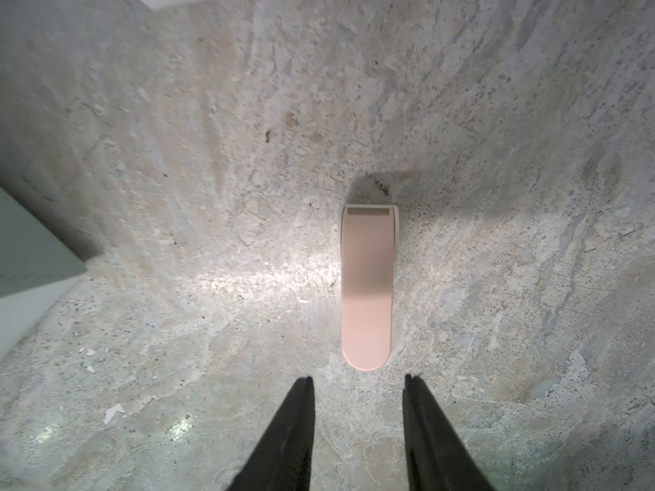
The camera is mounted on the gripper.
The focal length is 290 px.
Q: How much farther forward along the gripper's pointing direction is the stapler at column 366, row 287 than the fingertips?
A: 3.7cm.
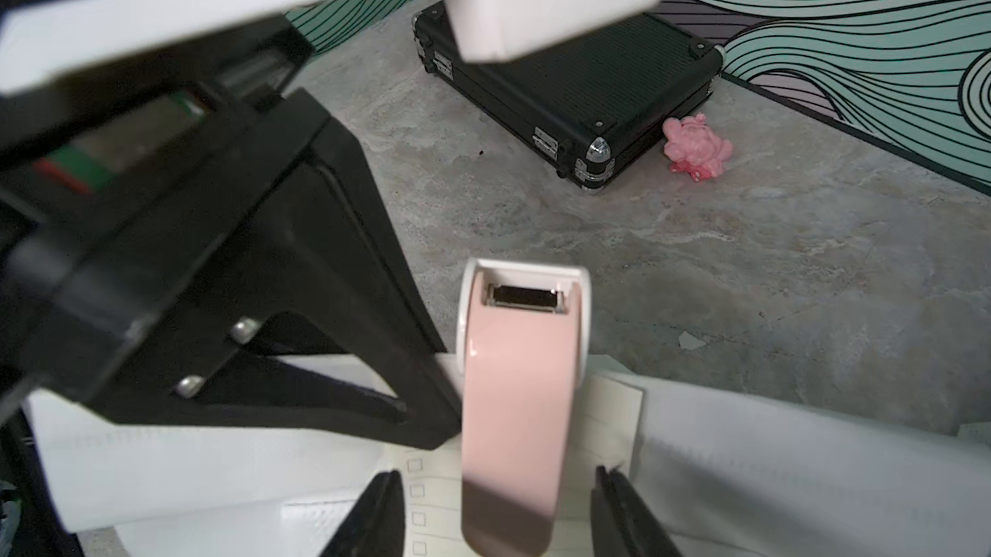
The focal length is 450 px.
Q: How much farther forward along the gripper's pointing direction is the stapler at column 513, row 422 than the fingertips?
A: 1.4cm.
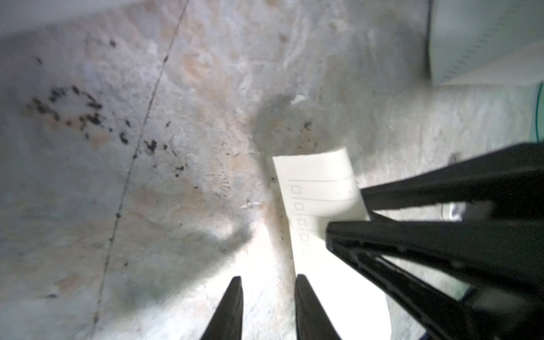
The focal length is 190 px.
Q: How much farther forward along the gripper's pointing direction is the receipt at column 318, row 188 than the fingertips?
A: 2.3cm.
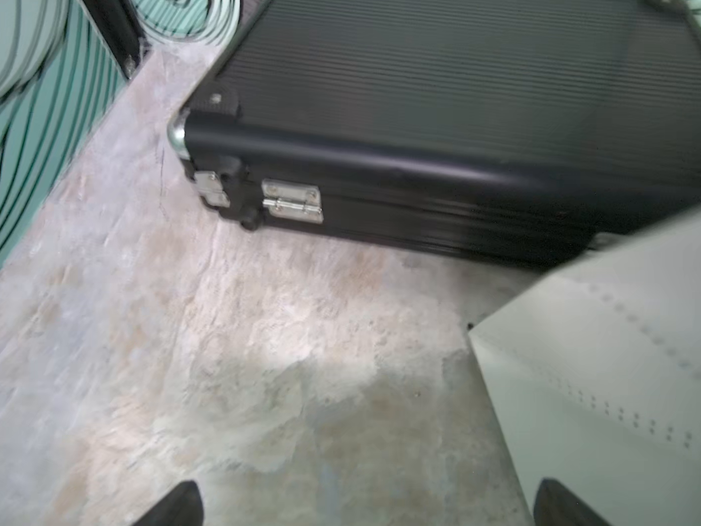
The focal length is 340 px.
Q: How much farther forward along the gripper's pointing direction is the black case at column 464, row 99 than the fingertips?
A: 14.0cm.
